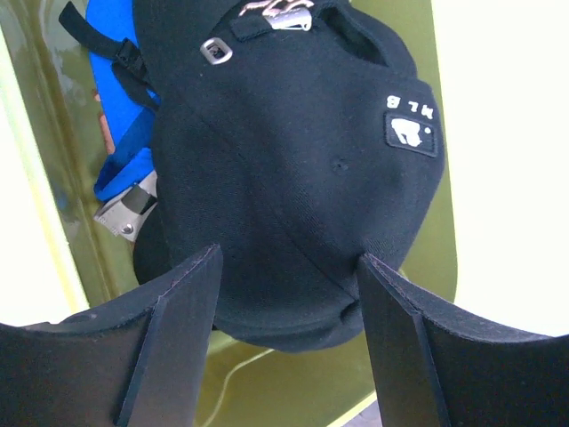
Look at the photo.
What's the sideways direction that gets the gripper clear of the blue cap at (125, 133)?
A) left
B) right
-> B
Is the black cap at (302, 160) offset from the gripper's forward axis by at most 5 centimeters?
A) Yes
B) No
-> A
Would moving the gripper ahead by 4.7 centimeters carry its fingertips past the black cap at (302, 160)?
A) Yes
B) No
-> A
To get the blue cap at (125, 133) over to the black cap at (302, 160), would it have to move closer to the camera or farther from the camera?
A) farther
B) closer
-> B
